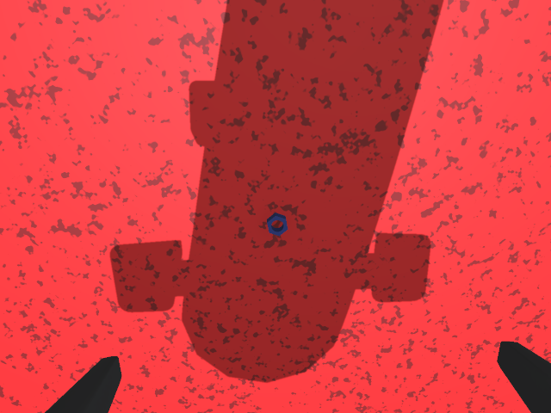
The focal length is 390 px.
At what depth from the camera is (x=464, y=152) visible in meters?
0.194

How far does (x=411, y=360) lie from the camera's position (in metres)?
0.233

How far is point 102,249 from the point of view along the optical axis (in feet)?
0.664

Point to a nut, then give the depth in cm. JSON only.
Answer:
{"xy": [277, 230], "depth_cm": 20.0}

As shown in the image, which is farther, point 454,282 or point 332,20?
point 454,282

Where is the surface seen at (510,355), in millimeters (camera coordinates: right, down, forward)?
(57, 36, 95)

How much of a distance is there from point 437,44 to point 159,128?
5.21 inches

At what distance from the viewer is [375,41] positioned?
0.577 feet

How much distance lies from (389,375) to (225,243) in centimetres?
12.9

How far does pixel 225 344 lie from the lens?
0.224 meters

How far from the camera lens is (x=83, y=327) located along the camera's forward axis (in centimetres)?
21.7

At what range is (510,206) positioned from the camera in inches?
8.03

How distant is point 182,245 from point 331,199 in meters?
0.080

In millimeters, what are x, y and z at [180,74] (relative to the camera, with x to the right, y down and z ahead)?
(-43, -59, 177)

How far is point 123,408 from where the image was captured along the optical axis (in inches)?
9.27

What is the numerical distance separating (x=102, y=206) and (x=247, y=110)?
8.6 centimetres

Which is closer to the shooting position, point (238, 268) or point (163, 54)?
point (163, 54)
